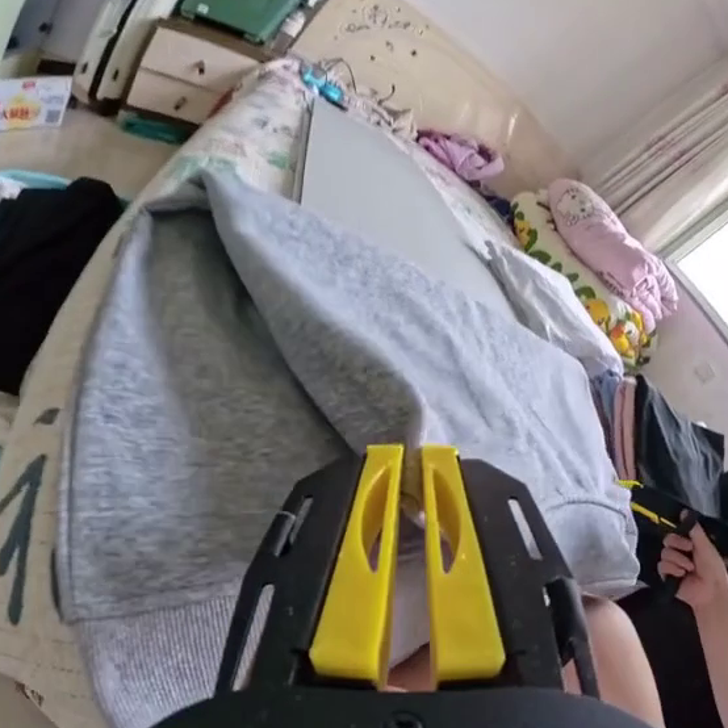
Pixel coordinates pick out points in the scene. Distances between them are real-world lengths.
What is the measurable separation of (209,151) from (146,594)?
2.029ft

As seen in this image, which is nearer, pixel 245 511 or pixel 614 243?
pixel 245 511

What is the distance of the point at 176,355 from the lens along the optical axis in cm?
22.1

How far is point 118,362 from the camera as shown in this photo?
186mm

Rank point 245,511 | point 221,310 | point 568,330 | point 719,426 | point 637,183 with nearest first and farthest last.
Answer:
1. point 245,511
2. point 221,310
3. point 568,330
4. point 719,426
5. point 637,183

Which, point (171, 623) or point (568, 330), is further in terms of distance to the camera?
point (568, 330)

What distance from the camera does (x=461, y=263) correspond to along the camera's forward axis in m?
0.75

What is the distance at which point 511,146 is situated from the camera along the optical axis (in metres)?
2.29

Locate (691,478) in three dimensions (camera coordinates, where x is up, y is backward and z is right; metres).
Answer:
(-0.202, -0.527, 0.659)

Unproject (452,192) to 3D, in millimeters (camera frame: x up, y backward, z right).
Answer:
(781, -1560, 372)

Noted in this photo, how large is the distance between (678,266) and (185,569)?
2.96 meters

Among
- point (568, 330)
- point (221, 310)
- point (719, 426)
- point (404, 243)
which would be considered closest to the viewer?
point (221, 310)

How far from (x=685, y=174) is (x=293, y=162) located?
2.54 meters

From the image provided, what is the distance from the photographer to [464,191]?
1.82 meters

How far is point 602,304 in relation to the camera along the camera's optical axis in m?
1.44

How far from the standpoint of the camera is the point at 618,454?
590 mm

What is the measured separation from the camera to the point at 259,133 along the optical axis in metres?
0.71

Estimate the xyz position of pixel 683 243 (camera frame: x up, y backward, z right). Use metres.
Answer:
(0.953, -1.882, 2.115)

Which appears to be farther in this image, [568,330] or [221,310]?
[568,330]

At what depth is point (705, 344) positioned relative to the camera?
150.9 cm

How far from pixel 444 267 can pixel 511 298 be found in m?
0.27

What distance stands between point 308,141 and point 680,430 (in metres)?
1.02

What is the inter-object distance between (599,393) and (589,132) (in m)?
2.71
